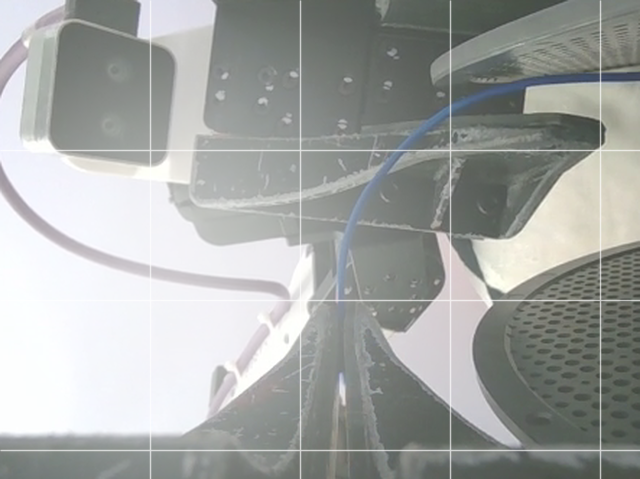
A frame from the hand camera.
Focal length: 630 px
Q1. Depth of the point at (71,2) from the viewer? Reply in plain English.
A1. From where the picture was taken, the point at (71,2) is about 19.8 centimeters away.

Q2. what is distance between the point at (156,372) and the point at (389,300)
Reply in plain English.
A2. The point at (389,300) lies at a distance from the point at (156,372) of about 73.1 centimeters.

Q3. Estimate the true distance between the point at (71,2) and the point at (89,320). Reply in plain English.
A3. A straight line from the point at (71,2) to the point at (89,320) would be 84.9 centimeters long.

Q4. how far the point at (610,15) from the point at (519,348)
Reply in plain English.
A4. The segment joining the point at (610,15) and the point at (519,348) has a length of 7.4 centimeters.

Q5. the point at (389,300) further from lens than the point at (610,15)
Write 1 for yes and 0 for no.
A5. 1

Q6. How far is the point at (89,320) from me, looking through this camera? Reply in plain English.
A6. Seen from the camera, the point at (89,320) lies at a depth of 97.8 centimeters.

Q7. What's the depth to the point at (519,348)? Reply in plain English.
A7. The distance from the camera to the point at (519,348) is 14.0 centimeters.

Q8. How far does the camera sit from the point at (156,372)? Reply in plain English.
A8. The camera is separated from the point at (156,372) by 98.0 centimeters.

